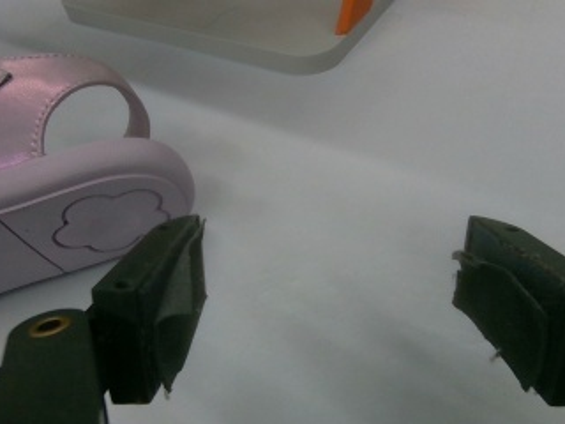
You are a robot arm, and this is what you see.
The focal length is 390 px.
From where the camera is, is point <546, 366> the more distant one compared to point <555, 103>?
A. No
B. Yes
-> A
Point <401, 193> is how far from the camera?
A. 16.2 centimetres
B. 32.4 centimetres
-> A
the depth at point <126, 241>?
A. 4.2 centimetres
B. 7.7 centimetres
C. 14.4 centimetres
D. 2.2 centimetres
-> C
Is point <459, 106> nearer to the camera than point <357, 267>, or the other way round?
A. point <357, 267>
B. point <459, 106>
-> A
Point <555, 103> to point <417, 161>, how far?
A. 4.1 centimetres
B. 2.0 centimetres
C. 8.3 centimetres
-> C
